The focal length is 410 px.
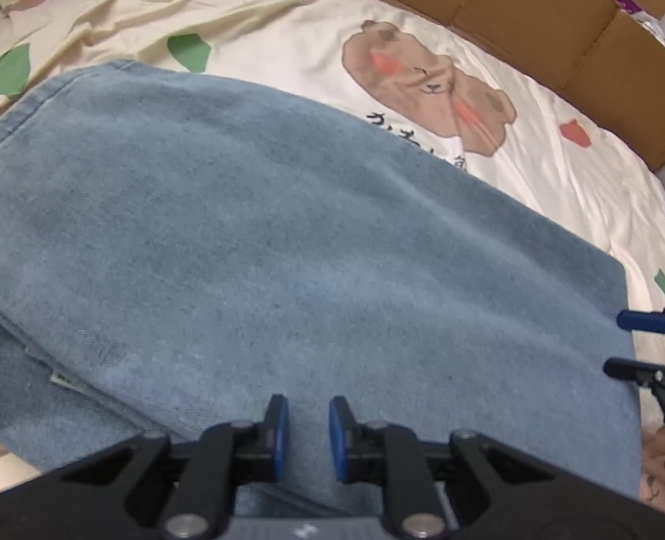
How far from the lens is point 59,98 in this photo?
186 mm

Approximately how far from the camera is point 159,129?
210 mm

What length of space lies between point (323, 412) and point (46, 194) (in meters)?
0.174

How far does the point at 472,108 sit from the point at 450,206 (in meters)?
0.197

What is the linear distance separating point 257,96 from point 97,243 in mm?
144

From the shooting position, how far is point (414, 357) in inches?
7.96

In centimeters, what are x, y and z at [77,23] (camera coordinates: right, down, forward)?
(-23.3, -24.5, 27.5)

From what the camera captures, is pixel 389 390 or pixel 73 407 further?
pixel 389 390

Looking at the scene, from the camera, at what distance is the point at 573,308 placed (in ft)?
0.881

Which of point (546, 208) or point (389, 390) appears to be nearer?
point (389, 390)

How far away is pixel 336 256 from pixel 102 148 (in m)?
0.143

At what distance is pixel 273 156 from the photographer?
0.234 meters

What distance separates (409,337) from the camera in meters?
0.207

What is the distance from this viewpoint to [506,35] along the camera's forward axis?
536 millimetres

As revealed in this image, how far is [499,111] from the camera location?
0.415 meters

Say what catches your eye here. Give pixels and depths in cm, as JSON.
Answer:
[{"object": "cream bedsheet", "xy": [266, 8], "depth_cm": 36.6}]

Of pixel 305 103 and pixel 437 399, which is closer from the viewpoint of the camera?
pixel 437 399

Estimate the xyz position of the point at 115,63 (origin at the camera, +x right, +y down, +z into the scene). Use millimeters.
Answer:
(-154, -157, 239)
